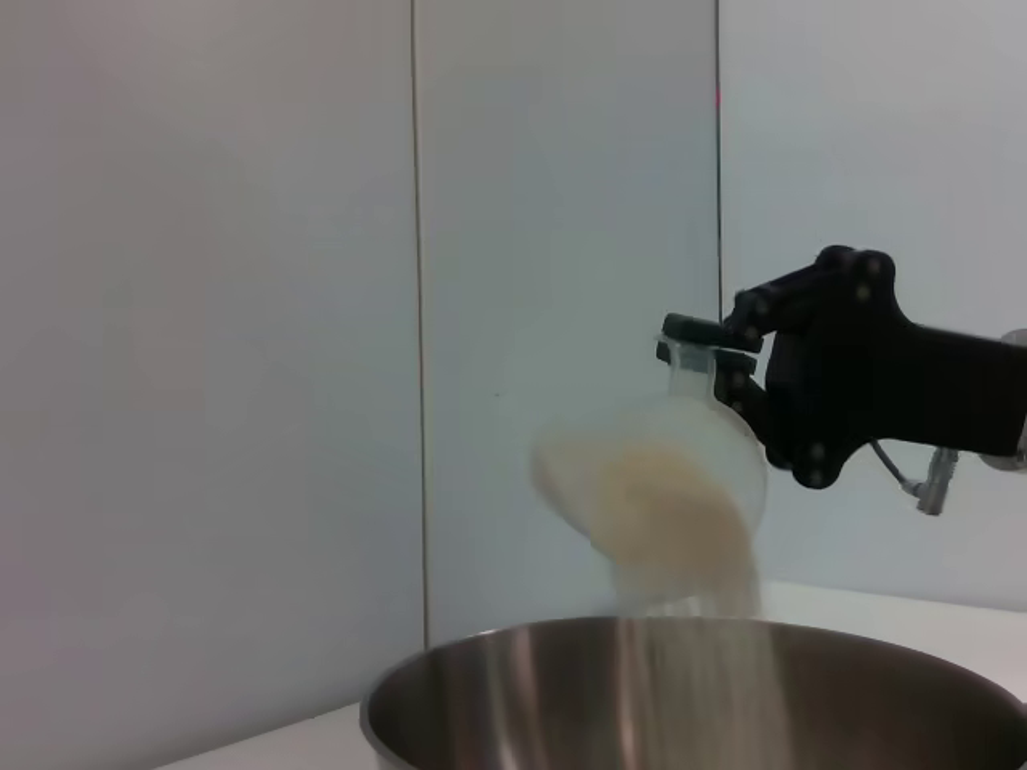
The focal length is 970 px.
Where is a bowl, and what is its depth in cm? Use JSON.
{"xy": [531, 714], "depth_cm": 40.0}
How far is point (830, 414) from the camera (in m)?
0.356
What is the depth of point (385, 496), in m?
0.645
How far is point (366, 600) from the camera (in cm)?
63.1
